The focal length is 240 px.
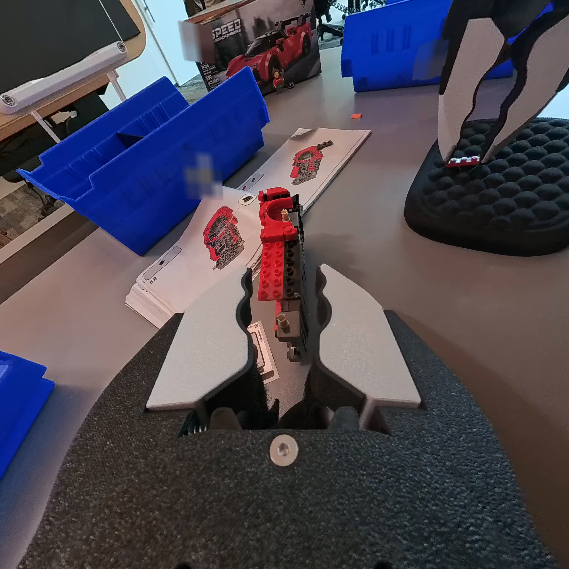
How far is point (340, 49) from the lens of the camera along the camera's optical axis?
0.625 m

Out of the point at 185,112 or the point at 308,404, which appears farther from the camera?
the point at 185,112

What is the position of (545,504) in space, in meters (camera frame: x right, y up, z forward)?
(0.121, -0.102, 0.111)

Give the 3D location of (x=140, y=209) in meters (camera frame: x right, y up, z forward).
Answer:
(-0.173, 0.090, 0.286)

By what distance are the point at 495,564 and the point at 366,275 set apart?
0.603 feet

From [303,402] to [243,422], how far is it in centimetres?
4.2

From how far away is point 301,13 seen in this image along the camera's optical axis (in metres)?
0.474

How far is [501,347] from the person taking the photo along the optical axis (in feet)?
0.497

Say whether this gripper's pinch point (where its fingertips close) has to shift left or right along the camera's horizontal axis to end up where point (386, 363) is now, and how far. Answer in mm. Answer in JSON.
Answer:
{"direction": "right", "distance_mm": 31}

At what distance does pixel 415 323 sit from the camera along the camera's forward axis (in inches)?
6.83

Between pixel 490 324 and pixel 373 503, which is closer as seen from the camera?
pixel 373 503

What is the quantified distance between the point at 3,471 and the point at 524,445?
348 mm

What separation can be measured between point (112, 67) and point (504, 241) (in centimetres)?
60.8

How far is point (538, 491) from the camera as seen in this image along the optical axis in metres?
0.114

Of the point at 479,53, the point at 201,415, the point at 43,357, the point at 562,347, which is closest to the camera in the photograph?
the point at 201,415

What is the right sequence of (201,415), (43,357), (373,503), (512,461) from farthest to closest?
(43,357) → (512,461) → (201,415) → (373,503)

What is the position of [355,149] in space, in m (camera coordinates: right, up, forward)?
(0.096, 0.182, 0.323)

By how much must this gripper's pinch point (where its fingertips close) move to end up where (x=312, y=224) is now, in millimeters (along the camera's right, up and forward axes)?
(32, 58, 120)

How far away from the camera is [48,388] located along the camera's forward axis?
212 millimetres

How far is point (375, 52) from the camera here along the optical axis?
377mm

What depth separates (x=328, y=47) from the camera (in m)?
2.864

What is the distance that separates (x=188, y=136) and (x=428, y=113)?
0.327 meters

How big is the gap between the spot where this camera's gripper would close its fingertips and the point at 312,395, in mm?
87

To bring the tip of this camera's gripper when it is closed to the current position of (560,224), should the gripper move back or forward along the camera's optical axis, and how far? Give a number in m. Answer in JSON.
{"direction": "forward", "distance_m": 0.026}

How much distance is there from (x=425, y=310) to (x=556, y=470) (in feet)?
0.321

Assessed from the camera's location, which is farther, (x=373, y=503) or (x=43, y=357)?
(x=43, y=357)

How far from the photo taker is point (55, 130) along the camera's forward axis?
48.18 inches
